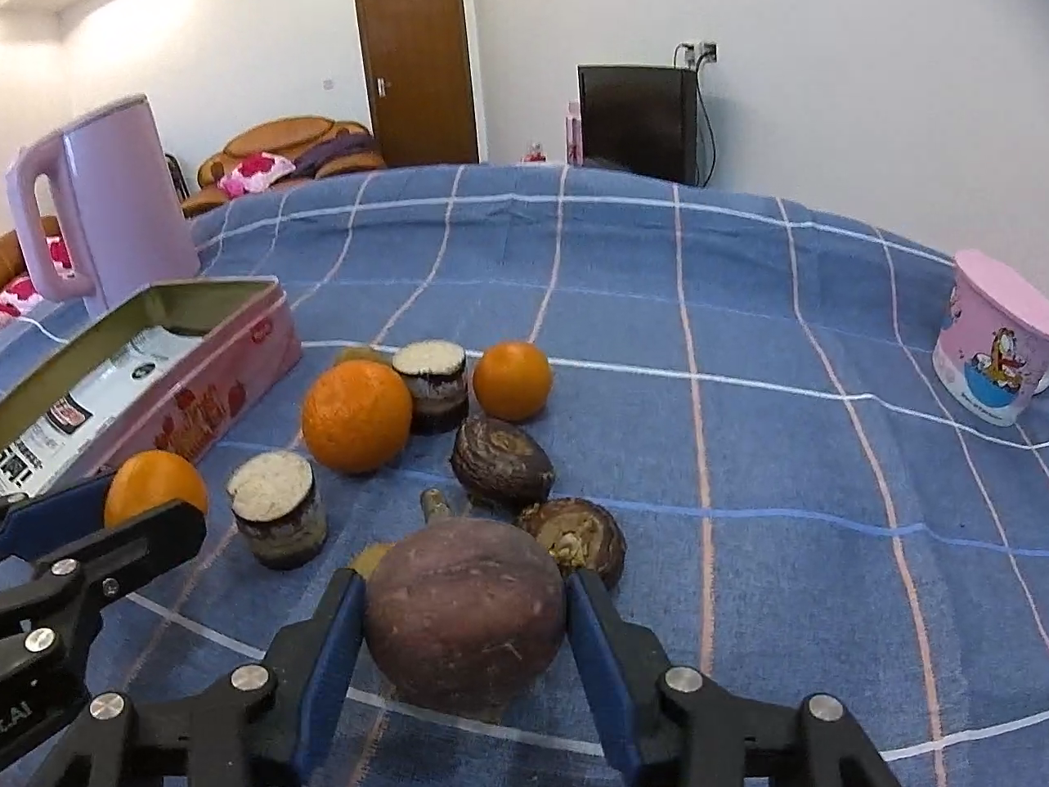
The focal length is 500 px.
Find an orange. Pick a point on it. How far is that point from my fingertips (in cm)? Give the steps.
Where the fingertips would meet: pixel (466, 588), depth ≈ 12.9 cm
Orange: pixel (358, 406), depth ≈ 18.5 cm
Ahead = object depth - fingertip depth = 18.5 - 12.9 = 5.6 cm
Right of the fingertips ≈ -4.0 cm
Down from the fingertips ≈ -5.3 cm
Straight-line distance = √(ahead² + right² + down²) = √(5.6² + (-4.0)² + (-5.3)²) = 8.7 cm
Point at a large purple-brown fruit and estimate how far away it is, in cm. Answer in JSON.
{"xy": [467, 597], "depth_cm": 9.8}
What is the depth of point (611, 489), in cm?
18.5
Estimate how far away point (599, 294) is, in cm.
31.0
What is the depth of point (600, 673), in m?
0.08
